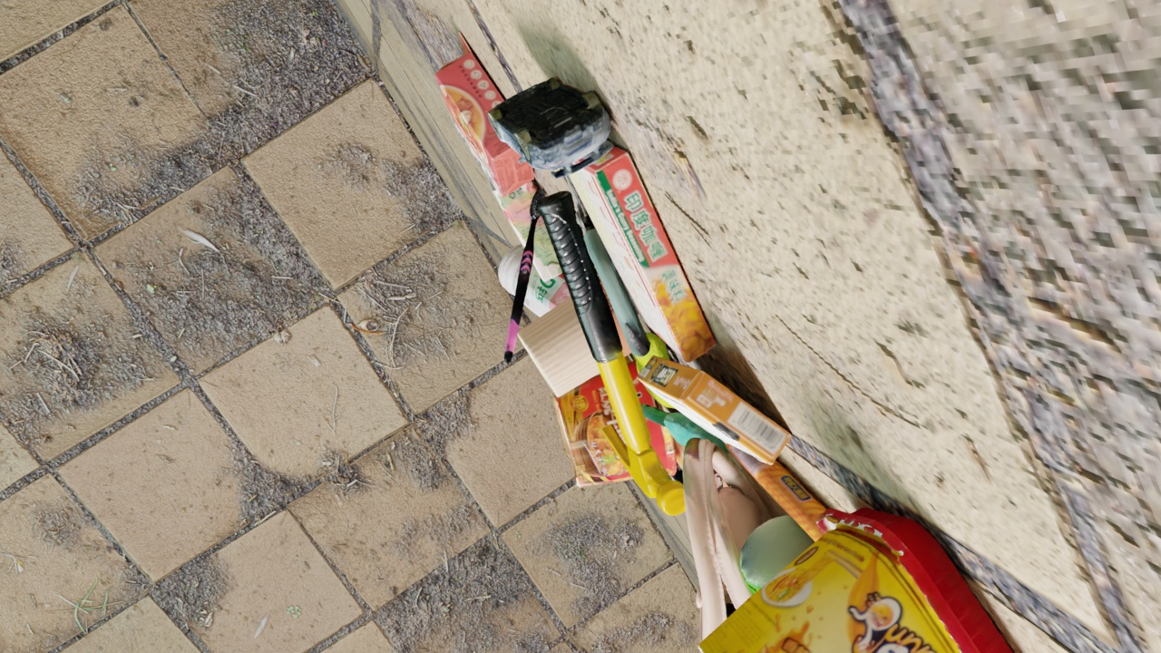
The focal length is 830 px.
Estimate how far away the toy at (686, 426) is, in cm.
77.8
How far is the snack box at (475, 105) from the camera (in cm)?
82.2
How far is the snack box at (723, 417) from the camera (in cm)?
59.8
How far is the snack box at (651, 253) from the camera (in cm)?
56.0
